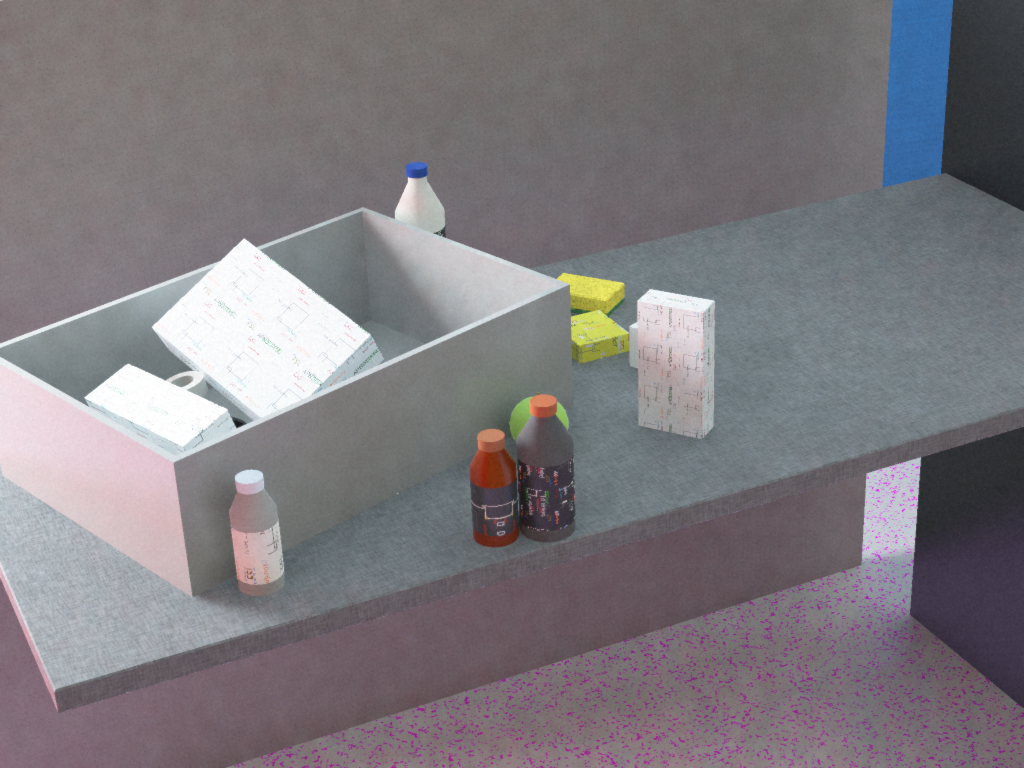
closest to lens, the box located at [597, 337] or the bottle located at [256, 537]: bottle
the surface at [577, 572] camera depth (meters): 3.32
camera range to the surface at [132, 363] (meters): 2.36
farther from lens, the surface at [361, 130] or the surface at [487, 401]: surface at [361, 130]
